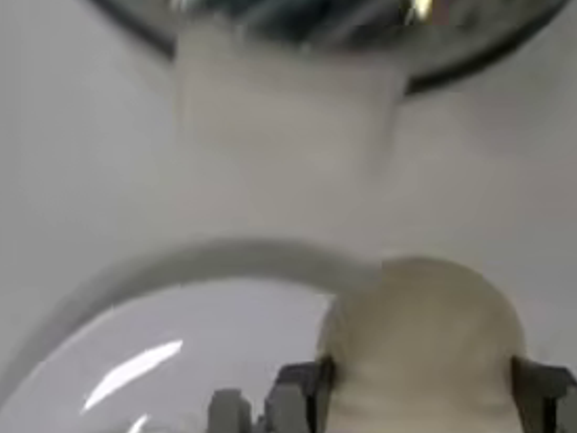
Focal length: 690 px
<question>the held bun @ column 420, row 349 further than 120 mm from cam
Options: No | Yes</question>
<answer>Yes</answer>
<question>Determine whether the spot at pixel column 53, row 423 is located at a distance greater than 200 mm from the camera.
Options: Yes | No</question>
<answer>Yes</answer>
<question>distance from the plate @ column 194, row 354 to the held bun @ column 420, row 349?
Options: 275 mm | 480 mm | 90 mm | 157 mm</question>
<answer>275 mm</answer>
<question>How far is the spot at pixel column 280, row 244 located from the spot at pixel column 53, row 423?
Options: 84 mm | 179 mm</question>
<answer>179 mm</answer>
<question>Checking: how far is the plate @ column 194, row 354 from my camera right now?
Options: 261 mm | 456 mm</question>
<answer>456 mm</answer>
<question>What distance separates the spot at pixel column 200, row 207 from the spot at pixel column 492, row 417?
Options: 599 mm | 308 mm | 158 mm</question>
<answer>308 mm</answer>
